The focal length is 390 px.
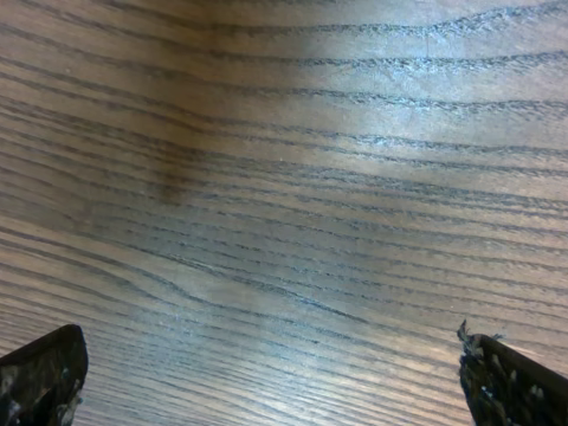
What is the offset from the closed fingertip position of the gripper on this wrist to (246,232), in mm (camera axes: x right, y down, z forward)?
(-11, -27, 35)

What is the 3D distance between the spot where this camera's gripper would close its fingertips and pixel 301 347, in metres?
0.055

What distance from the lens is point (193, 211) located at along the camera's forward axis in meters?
0.128

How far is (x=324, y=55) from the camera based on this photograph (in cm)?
11.0

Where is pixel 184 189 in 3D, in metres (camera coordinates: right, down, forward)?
(-0.033, -0.008, 0.125)

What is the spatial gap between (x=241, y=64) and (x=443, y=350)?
0.125 m

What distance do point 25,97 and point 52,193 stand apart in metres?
0.031

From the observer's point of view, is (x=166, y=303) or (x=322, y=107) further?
(x=166, y=303)

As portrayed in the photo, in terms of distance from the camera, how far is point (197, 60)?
0.112 m

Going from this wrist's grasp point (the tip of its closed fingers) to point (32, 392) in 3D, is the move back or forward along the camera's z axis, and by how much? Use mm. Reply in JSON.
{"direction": "back", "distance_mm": 21}

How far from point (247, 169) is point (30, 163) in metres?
0.071

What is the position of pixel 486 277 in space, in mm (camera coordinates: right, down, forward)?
(71, 23, 134)

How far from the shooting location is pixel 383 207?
126 mm

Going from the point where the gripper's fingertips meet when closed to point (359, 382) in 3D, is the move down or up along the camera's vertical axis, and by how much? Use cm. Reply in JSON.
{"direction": "down", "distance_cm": 3.3}

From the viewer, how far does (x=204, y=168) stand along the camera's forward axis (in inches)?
4.84

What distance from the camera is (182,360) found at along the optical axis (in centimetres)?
15.0

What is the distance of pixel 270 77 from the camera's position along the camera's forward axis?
0.370 feet

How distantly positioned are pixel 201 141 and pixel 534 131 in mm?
102

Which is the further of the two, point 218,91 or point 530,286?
point 530,286

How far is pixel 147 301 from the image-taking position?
141mm

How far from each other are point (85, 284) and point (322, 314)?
3.43 inches

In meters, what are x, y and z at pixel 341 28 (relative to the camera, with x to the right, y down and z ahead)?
(0.016, -0.052, 0.108)

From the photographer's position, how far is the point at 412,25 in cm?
10.7

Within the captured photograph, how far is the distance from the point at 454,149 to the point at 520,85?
2.5cm

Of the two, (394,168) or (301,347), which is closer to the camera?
(394,168)
